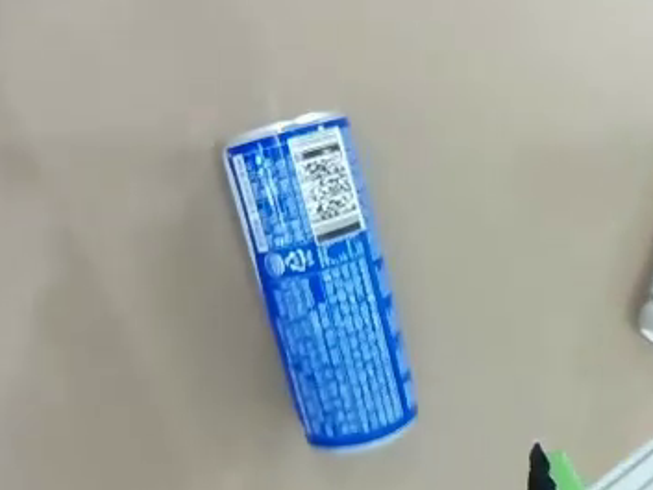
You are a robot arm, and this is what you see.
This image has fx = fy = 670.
Measured from the camera, the spot at pixel (x=524, y=106) is 33.4 cm away.
Measured from the camera, the spot at pixel (x=491, y=476) is 34.0 cm away.
Measured from the camera, the spot at pixel (x=563, y=254) is 34.7 cm away.
